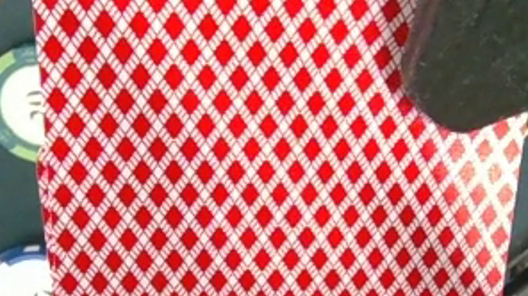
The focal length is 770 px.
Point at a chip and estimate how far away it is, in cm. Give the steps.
Location: (9, 86)
Edge pixels: (12, 50), (12, 152)
Apparent size = 152 - 50 = 102 px
Real size ≈ 3.4 cm
Depth = focal length · real size / apparent size = 770 · 3.4 / 102 = 25.7 cm
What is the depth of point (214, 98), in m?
0.09
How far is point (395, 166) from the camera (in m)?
0.10
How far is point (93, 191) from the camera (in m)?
0.10
